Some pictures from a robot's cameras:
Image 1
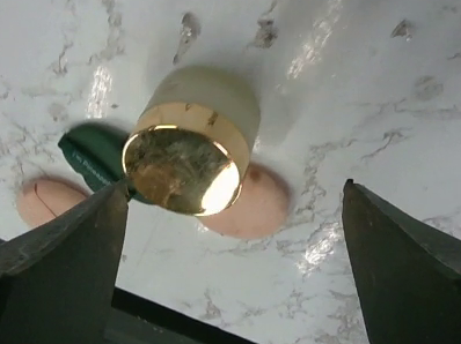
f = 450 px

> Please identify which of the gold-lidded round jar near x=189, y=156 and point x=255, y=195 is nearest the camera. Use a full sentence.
The gold-lidded round jar near x=189, y=156 and point x=255, y=195 differ in depth, and the closer of them is the gold-lidded round jar near x=189, y=156.
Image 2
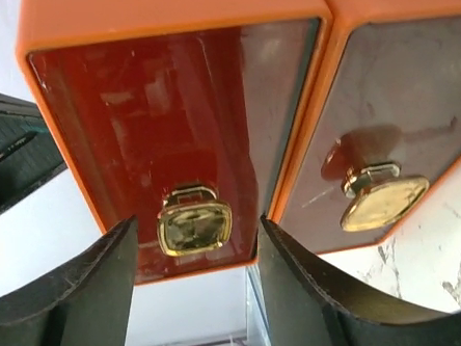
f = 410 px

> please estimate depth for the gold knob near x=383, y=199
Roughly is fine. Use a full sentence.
Measured from the camera, the gold knob near x=383, y=199 is 15 centimetres away.
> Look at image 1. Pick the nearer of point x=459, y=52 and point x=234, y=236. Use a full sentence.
Checking point x=459, y=52 against point x=234, y=236, the one with less depth is point x=459, y=52.
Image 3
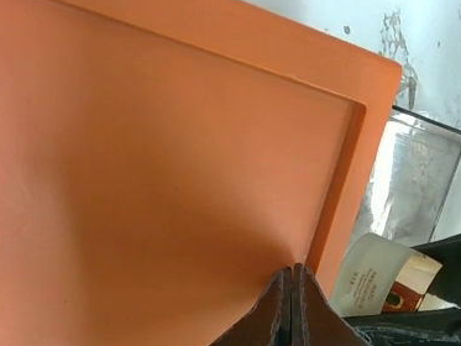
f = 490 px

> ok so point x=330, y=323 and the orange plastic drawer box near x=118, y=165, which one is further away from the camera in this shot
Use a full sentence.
Of point x=330, y=323 and the orange plastic drawer box near x=118, y=165, the one with the larger depth is the orange plastic drawer box near x=118, y=165.
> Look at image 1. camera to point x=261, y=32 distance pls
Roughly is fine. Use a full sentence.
From the lens, point x=261, y=32 is about 19 centimetres away.
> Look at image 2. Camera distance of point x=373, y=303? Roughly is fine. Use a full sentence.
Looking through the camera, point x=373, y=303 is about 7 centimetres away.
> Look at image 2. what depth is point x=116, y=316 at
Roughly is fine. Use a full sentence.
The distance from the camera to point x=116, y=316 is 11 centimetres.
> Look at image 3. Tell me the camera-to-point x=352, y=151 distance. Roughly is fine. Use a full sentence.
From the lens, point x=352, y=151 is about 14 centimetres away.
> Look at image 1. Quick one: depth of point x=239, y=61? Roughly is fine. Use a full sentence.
The estimated depth of point x=239, y=61 from the camera is 21 centimetres.
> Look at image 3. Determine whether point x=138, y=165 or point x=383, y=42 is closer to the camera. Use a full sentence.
In the depth comparison of point x=138, y=165 and point x=383, y=42, the closer one is point x=138, y=165.
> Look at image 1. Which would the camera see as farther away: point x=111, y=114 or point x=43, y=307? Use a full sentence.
Seen from the camera, of point x=111, y=114 and point x=43, y=307 the further one is point x=111, y=114.
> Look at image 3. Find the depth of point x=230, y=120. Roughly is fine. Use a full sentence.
Point x=230, y=120 appears at a camera distance of 13 centimetres.
